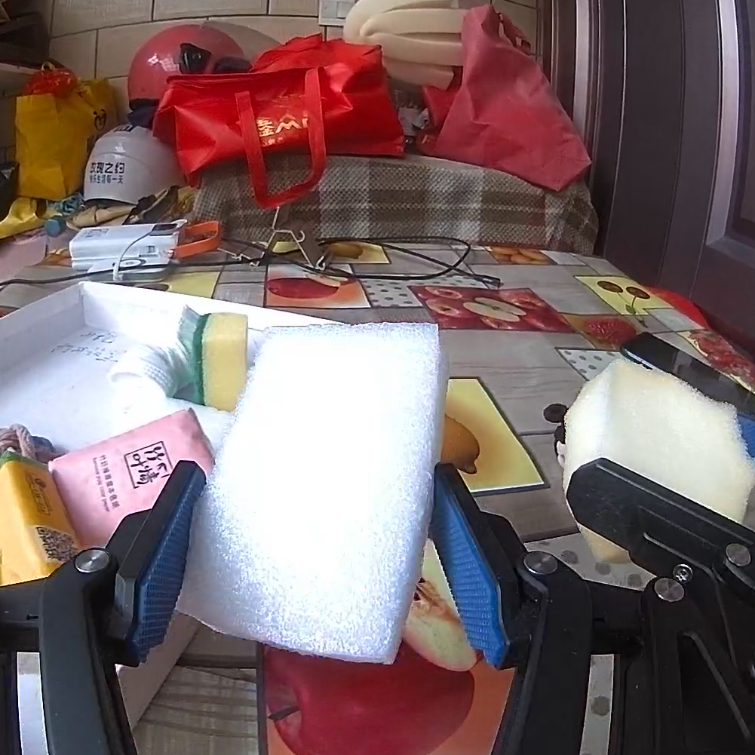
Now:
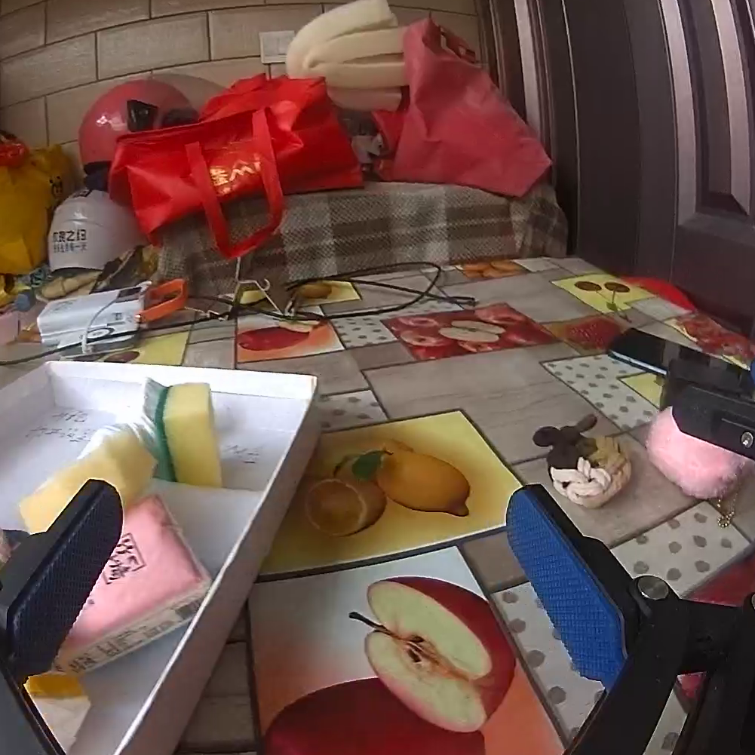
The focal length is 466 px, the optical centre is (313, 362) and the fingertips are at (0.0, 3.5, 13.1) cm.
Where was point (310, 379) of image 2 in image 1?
[344, 326]
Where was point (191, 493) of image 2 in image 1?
[217, 417]
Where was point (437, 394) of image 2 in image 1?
[456, 361]
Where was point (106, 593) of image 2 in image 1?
[133, 496]
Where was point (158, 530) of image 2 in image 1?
[189, 442]
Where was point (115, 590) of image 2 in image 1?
[142, 494]
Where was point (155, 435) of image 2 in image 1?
[188, 359]
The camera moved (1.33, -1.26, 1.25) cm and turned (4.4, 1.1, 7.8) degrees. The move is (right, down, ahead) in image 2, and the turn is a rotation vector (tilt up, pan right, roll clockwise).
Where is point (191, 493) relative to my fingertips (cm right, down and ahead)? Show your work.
In image 1: (217, 417)
Lens distortion: too large to triangulate
Depth ≈ 22.4 cm
Right of the camera ≈ -6.2 cm
Down from the camera ≈ 6.7 cm
Offset = (right, down, depth) - fingertips = (-6.2, 6.7, 22.4) - (0.0, 3.5, 13.1) = (-6.2, 3.2, 9.3) cm
Would closing now pinch that exact spot? no
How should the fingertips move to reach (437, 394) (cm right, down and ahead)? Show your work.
In image 1: (456, 361)
Lens distortion: too large to triangulate
Depth ≈ 34.8 cm
Right of the camera ≈ 9.5 cm
Down from the camera ≈ 2.5 cm
Offset = (right, down, depth) - fingertips = (9.5, 2.5, 34.8) - (0.0, 3.5, 13.1) = (9.5, -1.0, 21.7) cm
Would closing now pinch that exact spot? no
